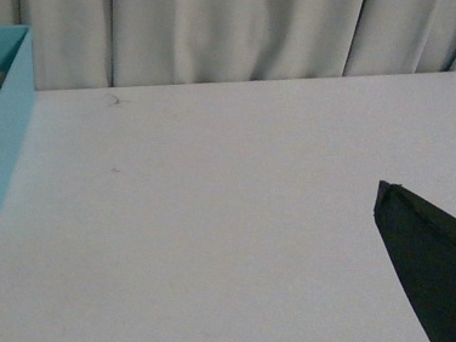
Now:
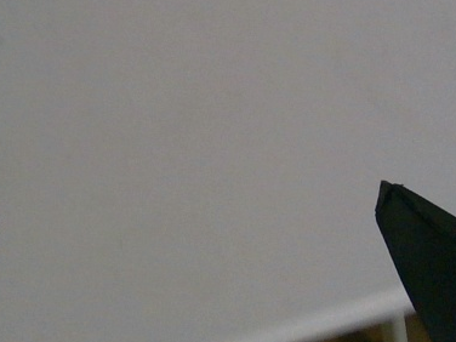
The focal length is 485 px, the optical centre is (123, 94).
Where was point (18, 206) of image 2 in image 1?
[118, 321]
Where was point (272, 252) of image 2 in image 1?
out of view
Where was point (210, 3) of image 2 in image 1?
[309, 167]
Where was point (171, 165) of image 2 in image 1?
[269, 310]
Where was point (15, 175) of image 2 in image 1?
[117, 291]
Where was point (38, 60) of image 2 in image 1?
[147, 192]
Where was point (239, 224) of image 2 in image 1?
out of view
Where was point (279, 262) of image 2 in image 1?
out of view
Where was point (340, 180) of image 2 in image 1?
out of view
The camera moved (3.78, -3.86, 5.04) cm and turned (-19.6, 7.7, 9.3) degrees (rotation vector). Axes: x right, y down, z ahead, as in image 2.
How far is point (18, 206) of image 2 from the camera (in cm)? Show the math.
In image 1: (118, 321)
Lens distortion: small
With the camera's turn undone = (118, 321) rotated by (19.6, -7.7, -9.3) degrees = (76, 145)
Disparity in y = 145 - 206 = -61 px
Pixels from centre = 145 - 94 = 51 px
Depth = (focal length * move down - pixels from centre * move ahead) / disparity = (485 * (-3.86) - 51 * 5.04) / (-61) = (-1872.1 - 257.04) / (-61) = -2129.14 / (-61) = 34.9 cm
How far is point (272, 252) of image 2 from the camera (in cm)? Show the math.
In image 1: out of view, so can't triangulate
Depth by eye: about 32.3 cm
